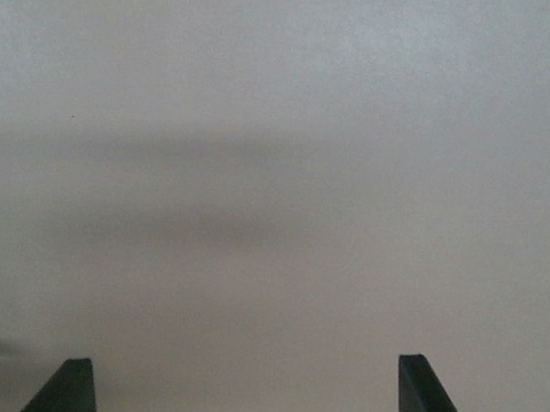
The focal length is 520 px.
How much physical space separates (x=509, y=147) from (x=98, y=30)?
48.0 centimetres

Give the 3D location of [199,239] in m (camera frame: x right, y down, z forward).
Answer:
(-0.090, 0.039, 0.622)

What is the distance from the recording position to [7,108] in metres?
0.597

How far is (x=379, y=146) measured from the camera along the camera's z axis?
0.581 metres

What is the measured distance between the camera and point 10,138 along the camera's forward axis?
0.606m

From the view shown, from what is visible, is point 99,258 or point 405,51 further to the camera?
point 99,258

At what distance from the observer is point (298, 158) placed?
59.0 centimetres

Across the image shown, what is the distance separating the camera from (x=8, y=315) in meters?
0.663

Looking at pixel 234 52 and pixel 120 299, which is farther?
pixel 120 299

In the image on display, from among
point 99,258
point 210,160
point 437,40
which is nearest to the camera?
point 437,40

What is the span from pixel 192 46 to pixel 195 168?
139 mm

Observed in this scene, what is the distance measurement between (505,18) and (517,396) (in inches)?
17.91

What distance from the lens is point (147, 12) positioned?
0.561 metres

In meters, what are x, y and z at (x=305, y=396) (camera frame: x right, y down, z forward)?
(0.038, 0.240, 0.664)

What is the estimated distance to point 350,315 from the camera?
63.3 centimetres

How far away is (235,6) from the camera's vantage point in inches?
21.77

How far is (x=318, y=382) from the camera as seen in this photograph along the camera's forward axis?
2.157ft

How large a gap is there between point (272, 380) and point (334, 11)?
450 millimetres

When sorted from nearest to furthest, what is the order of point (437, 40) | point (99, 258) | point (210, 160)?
point (437, 40), point (210, 160), point (99, 258)

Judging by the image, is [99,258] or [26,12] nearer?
[26,12]

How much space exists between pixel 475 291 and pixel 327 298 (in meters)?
0.176

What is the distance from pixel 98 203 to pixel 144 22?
0.219 m

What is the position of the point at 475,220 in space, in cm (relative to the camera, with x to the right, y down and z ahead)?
(23.3, 1.7, 59.5)
